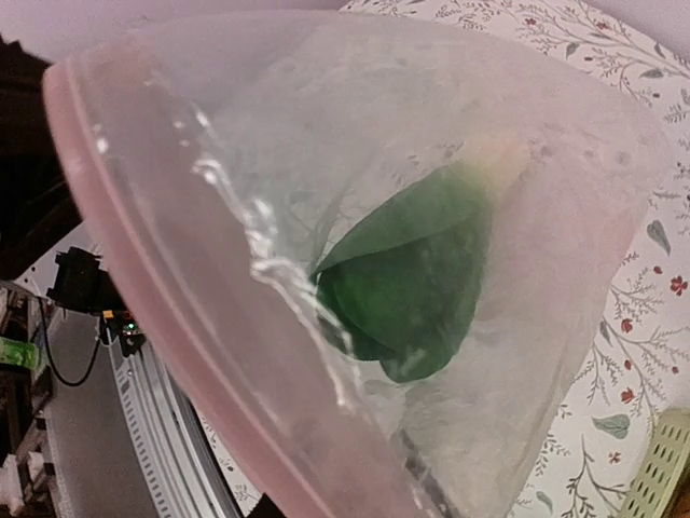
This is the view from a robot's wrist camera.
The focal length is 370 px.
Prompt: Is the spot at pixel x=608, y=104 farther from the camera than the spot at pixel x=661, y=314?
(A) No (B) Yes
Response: B

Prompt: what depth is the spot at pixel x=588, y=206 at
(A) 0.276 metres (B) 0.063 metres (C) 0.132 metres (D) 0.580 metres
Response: A

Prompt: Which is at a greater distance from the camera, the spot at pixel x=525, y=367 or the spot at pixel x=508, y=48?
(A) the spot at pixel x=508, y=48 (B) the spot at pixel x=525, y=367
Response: A

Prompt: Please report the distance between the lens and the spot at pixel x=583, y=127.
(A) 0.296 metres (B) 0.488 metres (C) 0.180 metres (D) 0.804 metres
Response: A

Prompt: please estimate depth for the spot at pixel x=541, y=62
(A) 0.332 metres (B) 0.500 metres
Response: A

